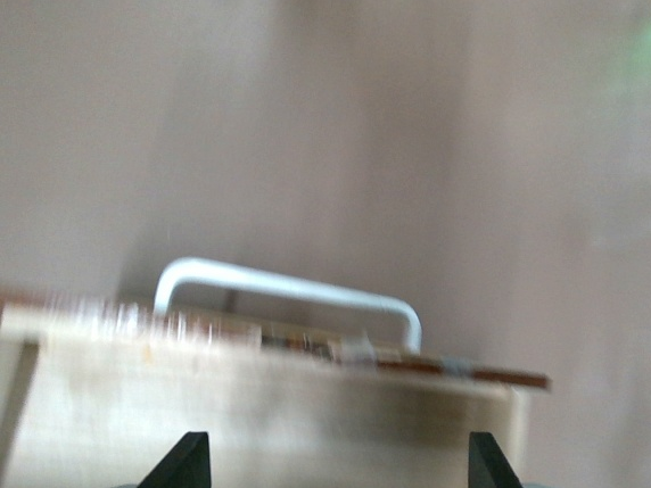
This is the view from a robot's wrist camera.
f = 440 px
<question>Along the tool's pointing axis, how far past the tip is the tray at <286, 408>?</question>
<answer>17.3 cm</answer>
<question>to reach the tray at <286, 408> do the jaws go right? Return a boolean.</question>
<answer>false</answer>
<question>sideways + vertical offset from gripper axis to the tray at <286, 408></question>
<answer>5.3 cm to the left / 5.6 cm down</answer>
